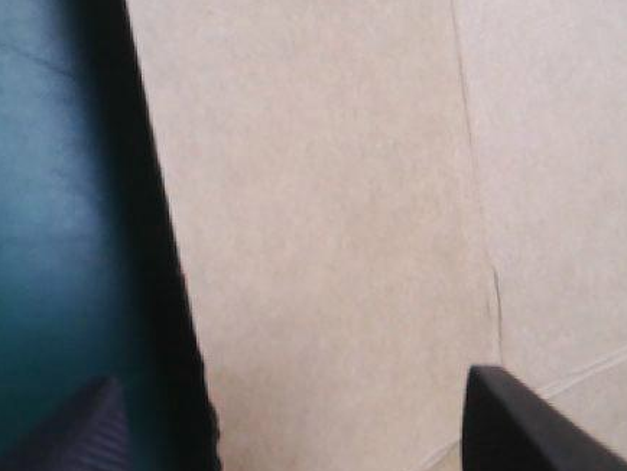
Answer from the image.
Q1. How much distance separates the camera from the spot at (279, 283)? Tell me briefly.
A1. Depth: 0.167m.

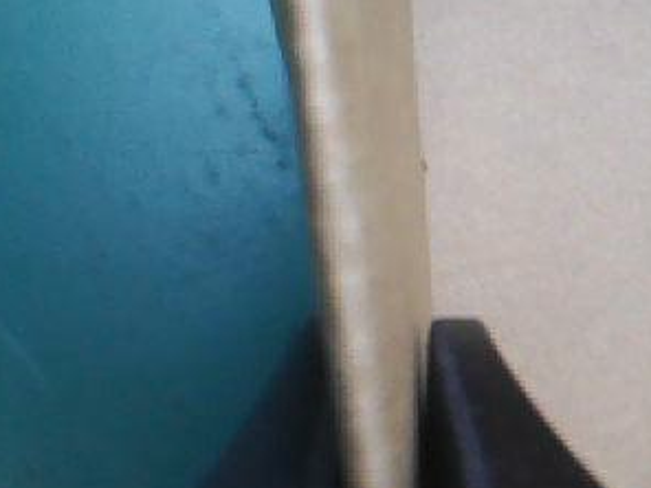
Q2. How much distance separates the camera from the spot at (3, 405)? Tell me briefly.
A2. Depth: 0.281m.

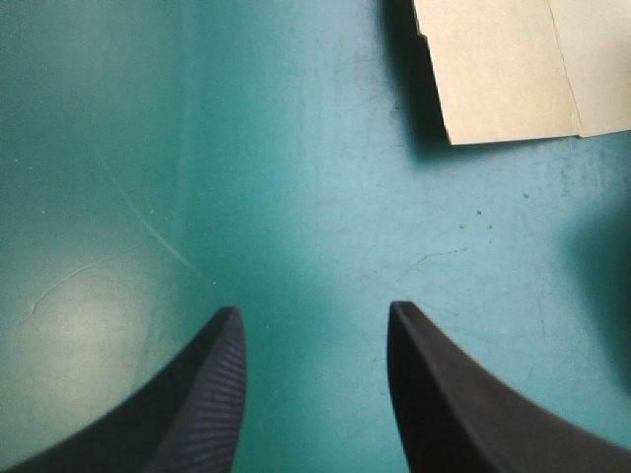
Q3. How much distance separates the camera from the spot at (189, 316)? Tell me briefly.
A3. Depth: 0.275m.

